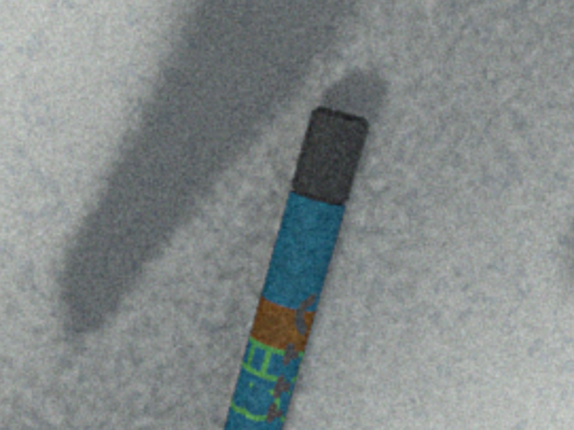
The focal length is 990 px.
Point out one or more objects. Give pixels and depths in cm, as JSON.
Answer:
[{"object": "pen", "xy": [276, 348], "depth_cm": 16.7}]

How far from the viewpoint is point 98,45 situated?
16.0 cm

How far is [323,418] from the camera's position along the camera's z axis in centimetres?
18.2

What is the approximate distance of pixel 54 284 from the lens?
166mm

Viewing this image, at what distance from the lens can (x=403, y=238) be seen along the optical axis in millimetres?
178

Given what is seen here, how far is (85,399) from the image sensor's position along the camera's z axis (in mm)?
172
